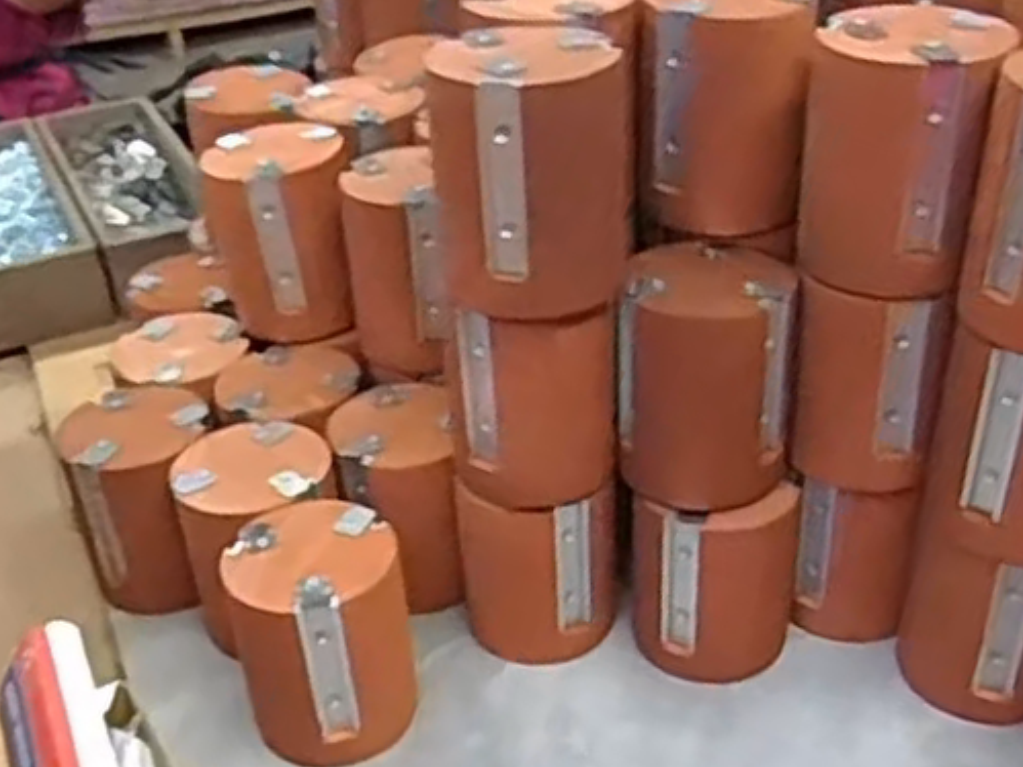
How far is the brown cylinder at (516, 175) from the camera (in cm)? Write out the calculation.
Edges: (529, 26), (529, 322)
Physical size ~ 12.3 cm
Apparent size = 322 - 26 = 296 px
Focal length ~ 1260 px
Distance from the camera = focal length * physical size / apparent size = 1260 * 12.3 / 296 = 52.4 cm
